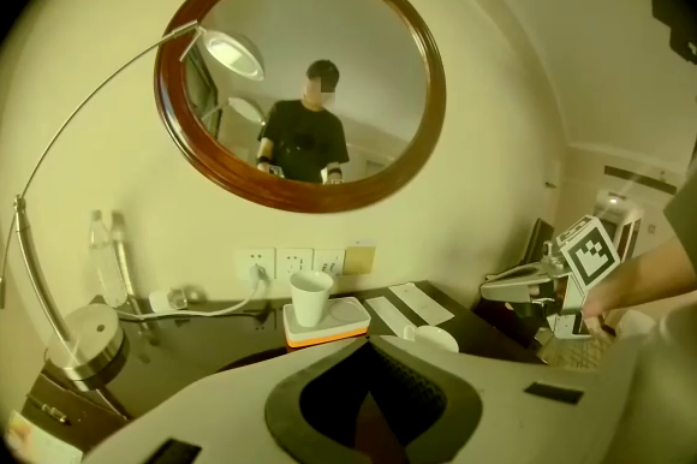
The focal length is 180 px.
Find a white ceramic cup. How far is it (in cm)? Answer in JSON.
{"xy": [313, 285], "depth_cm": 36.9}
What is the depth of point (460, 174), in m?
0.665
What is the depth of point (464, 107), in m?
0.565
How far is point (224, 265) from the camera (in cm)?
37.1
